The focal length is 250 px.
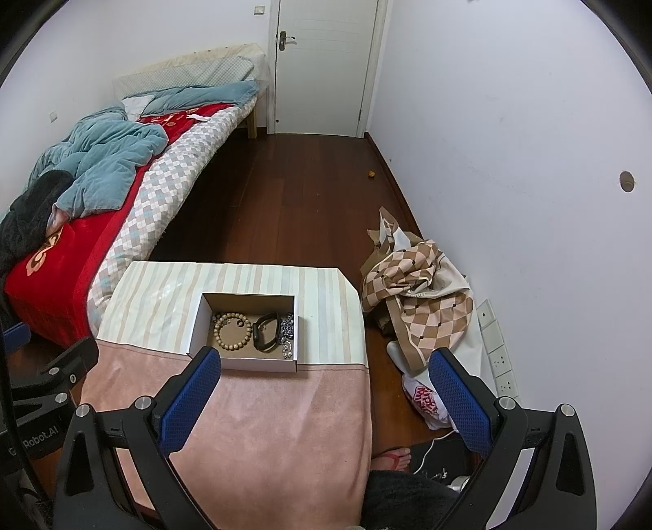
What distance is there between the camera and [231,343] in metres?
0.43

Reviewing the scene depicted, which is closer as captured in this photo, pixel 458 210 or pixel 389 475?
pixel 389 475

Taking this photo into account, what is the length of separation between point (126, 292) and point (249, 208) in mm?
993

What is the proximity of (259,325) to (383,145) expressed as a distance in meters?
1.82

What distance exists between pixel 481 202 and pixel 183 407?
95.5cm

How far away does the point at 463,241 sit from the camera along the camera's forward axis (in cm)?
87.5

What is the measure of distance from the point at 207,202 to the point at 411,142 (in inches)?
49.80

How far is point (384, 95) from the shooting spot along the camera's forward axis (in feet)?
5.14

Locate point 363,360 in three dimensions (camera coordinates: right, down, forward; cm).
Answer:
(7.2, 15.5, 44.6)

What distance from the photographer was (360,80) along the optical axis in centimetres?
168.5

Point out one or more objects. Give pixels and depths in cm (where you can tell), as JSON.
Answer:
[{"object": "wooden bead bracelet", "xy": [231, 331]}, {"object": "white cardboard box", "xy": [245, 364], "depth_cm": 37.7}, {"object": "black band", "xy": [266, 331]}, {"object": "silver chain", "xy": [287, 331]}, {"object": "white door", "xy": [326, 65], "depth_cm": 156.9}]

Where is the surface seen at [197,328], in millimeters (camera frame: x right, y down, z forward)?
(-220, 89, 389)

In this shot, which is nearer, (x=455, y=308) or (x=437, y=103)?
(x=455, y=308)

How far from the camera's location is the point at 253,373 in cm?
40.7

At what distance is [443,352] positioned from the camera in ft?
0.33

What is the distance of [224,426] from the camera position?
0.34 m

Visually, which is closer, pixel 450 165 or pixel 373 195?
pixel 450 165

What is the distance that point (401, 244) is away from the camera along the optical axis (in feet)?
3.19
